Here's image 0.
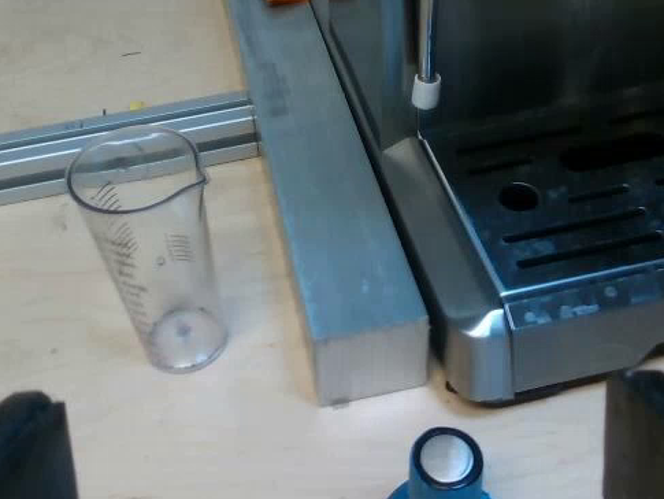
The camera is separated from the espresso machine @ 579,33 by 40.6 centimetres.
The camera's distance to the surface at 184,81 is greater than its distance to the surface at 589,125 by 14.2 centimetres.
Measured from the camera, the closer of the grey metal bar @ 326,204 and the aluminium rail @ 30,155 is the grey metal bar.
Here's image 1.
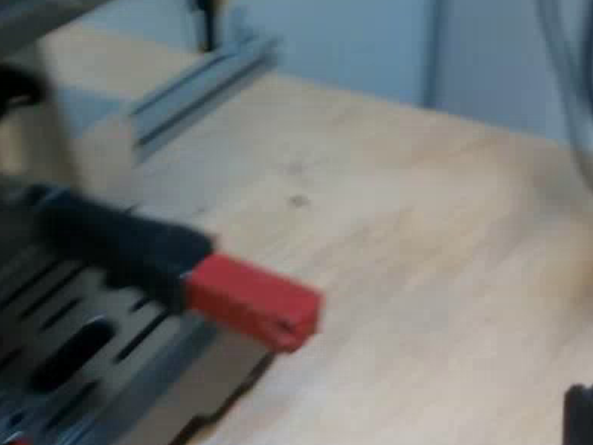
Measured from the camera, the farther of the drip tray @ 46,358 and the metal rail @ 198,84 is the metal rail.
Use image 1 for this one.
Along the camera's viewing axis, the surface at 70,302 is 46.5 centimetres out.
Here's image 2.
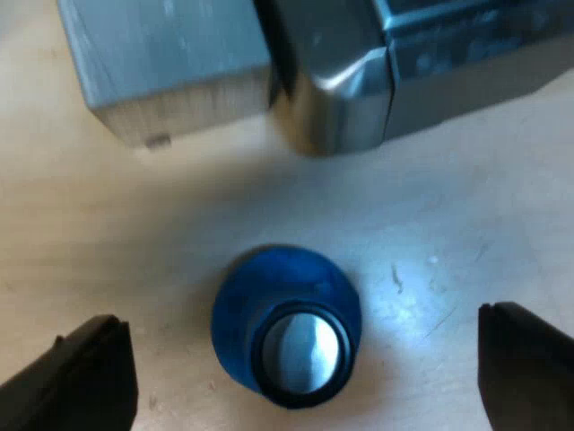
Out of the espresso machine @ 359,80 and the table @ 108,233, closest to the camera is the espresso machine.
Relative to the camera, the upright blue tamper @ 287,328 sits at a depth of 12.2 centimetres.
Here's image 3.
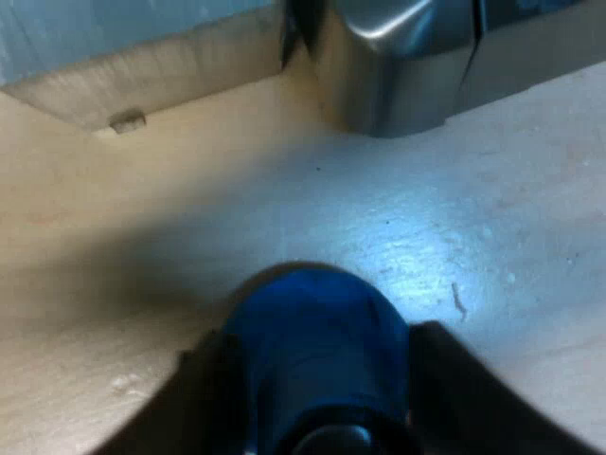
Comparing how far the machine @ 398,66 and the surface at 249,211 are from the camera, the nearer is the machine @ 398,66.
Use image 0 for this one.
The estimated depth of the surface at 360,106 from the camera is 44.8 centimetres.
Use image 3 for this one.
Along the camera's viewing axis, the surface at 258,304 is 13.6 centimetres out.
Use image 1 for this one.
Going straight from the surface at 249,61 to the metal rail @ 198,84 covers 5.9 centimetres.
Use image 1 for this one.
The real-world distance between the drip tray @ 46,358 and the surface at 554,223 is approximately 34.5 centimetres.
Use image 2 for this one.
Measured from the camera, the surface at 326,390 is 12.2 centimetres away.
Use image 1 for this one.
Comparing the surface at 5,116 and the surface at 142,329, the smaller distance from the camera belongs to the surface at 5,116.
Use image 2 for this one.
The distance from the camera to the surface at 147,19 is 14.6 centimetres.
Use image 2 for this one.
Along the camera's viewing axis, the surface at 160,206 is 19.2 centimetres out.
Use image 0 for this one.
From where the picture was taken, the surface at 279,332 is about 41.2 centimetres away.
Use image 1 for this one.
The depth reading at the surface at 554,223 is 61.4 centimetres.
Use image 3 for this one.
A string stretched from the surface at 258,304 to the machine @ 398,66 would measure 6.3 centimetres.
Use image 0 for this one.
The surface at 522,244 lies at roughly 36.6 centimetres from the camera.
